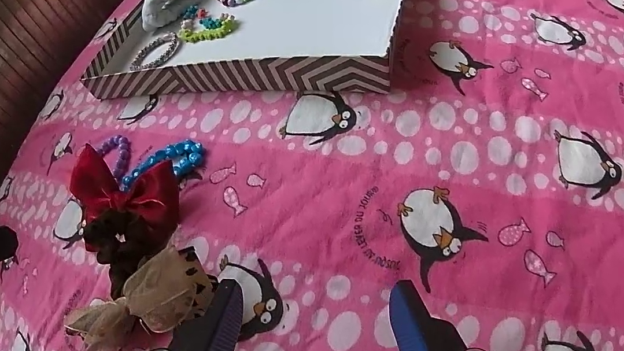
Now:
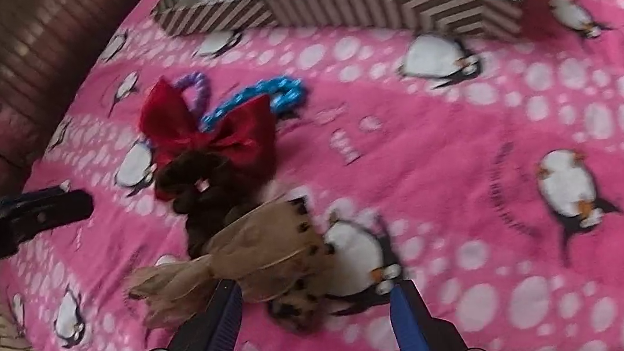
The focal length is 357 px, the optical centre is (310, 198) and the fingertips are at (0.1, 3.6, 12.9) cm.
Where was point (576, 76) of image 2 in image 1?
[446, 118]
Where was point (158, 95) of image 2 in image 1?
[84, 159]
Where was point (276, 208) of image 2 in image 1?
[170, 256]
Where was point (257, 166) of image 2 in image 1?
[163, 221]
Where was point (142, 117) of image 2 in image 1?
[72, 179]
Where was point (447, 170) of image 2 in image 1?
[318, 216]
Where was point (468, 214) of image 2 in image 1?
[334, 253]
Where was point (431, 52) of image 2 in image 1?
[311, 111]
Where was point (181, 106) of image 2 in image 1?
[104, 168]
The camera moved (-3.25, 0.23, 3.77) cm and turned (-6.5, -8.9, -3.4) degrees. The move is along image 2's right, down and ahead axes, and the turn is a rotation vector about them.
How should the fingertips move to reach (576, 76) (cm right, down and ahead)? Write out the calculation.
In image 1: (446, 118)
Lens distortion: too large to triangulate
Depth by eye ≈ 16.0 cm
Right of the camera ≈ 15.9 cm
Down from the camera ≈ -7.3 cm
From the fingertips = (right, down, depth) − fingertips = (15.9, -7.3, 16.0) − (0.1, 3.6, 12.9) = (15.8, -10.9, 3.1) cm
Is that point where the fingertips would close? no
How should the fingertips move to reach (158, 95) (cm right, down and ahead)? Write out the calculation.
In image 1: (84, 159)
Lens distortion: too large to triangulate
Depth by eye ≈ 20.8 cm
Right of the camera ≈ -9.8 cm
Down from the camera ≈ -6.6 cm
From the fingertips = (right, down, depth) − fingertips = (-9.8, -6.6, 20.8) − (0.1, 3.6, 12.9) = (-9.9, -10.2, 7.9) cm
Is that point where the fingertips would close? no
